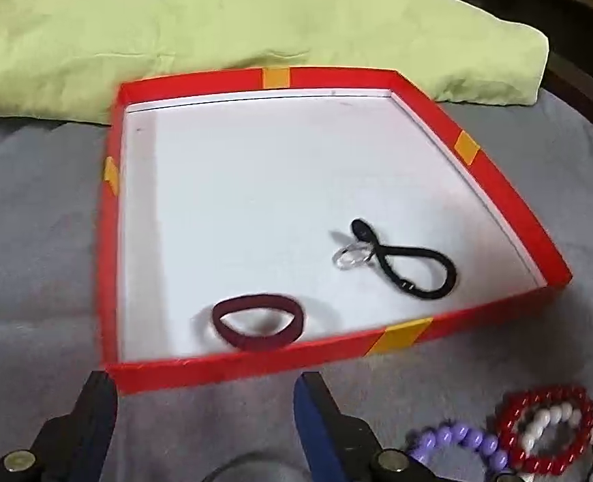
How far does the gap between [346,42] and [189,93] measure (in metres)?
0.174

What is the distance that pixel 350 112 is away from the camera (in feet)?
1.184

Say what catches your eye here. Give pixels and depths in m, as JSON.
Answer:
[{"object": "red-rimmed white tray", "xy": [240, 368], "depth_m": 0.174}]

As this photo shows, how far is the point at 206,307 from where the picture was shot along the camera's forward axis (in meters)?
0.208

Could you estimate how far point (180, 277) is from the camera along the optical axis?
0.720 ft

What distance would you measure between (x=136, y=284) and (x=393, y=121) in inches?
10.37

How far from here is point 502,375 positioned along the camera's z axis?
199mm

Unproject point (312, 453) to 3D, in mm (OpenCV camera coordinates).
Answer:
(6, 51, 93)

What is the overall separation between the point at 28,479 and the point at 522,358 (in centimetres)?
23.6

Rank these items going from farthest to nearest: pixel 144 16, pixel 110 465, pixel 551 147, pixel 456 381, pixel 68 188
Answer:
pixel 551 147
pixel 144 16
pixel 68 188
pixel 456 381
pixel 110 465

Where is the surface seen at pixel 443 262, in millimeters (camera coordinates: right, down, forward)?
(85, 11, 231)

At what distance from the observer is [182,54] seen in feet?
1.071

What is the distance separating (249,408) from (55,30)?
32.8cm

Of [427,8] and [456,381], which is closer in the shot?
[456,381]

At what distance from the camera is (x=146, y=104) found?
33.5 cm

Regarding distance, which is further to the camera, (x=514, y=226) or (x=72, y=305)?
(x=514, y=226)

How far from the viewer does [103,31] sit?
295 millimetres

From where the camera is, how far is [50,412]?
0.511 feet
